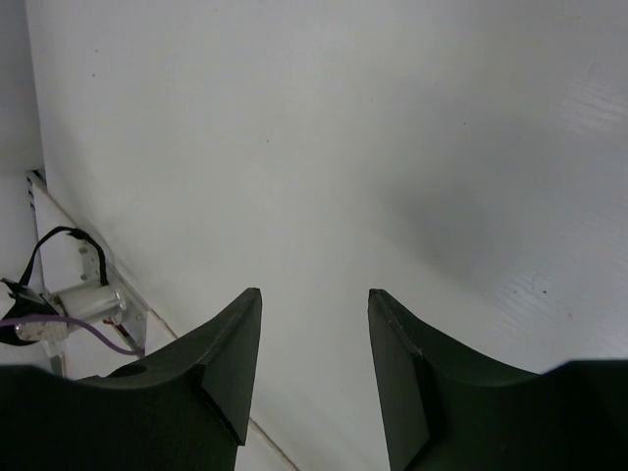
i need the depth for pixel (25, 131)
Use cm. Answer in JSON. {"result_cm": 70.4}
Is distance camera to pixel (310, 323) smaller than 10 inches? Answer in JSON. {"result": false}
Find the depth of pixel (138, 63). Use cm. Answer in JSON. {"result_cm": 41.0}
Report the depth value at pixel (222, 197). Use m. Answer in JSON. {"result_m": 0.385}
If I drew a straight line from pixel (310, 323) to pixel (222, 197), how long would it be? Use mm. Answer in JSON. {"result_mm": 151}
